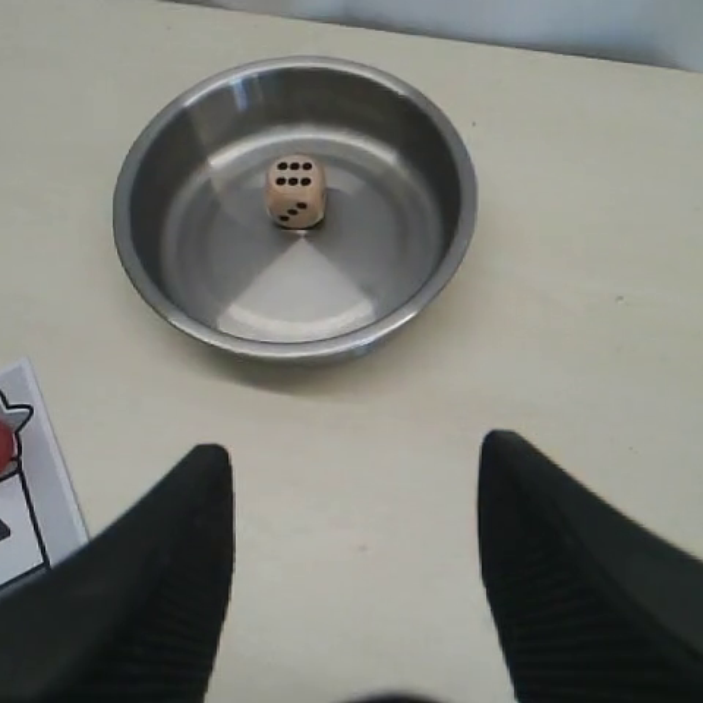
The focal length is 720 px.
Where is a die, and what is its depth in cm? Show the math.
Location: (293, 176)
Opposite edges: (295, 154), (295, 229)
Size in pixels = 229 - 154 = 75 px
Actual size ≈ 3.9 cm
Depth = focal length · actual size / size in pixels = 720 · 3.9 / 75 = 37.4 cm
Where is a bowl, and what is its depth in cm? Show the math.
Location: (255, 289)
Opposite edges: (114, 209), (475, 209)
Size in pixels = 475 - 114 = 361 px
Actual size ≈ 17.5 cm
Depth = focal length · actual size / size in pixels = 720 · 17.5 / 361 = 34.9 cm
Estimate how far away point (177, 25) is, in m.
0.476
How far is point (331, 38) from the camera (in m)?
0.462
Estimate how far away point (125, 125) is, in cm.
44.0
